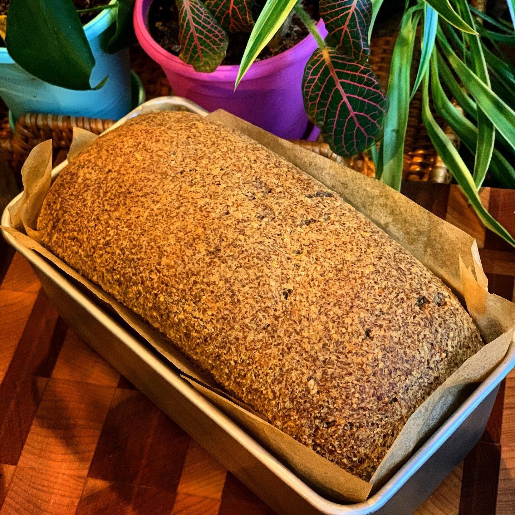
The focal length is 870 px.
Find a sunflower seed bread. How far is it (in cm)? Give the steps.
Location: (260, 281)
Edges: (78, 157), (427, 395)
Span in the image = √((427 − 78)² + (395 − 157)²) = 422 px
Physical span ≈ 23.4 cm
Depth = focal length × physical span / span in the image = 870 × 23.4 / 422 = 48.2 cm
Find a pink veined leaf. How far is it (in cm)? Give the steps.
Location: (343, 100)
Edges: (319, 49), (364, 150)
Span in the image = √((364 − 319)² + (150 − 49)²) = 111 px
Physical span ≈ 6.7 cm
Depth = focal length × physical span / span in the image = 870 × 6.7 / 111 = 52.5 cm
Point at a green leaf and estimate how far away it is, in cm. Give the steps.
Location: (398, 100)
Edges: (388, 185), (409, 9)
Span in the image = √((409 − 388)² + (185 − 9)²) = 177 px
Physical span ≈ 11.8 cm
Depth = focal length × physical span / span in the image = 870 × 11.8 / 177 = 58.0 cm
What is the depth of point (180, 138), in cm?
53.6
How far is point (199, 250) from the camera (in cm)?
48.9
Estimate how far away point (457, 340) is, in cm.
47.0
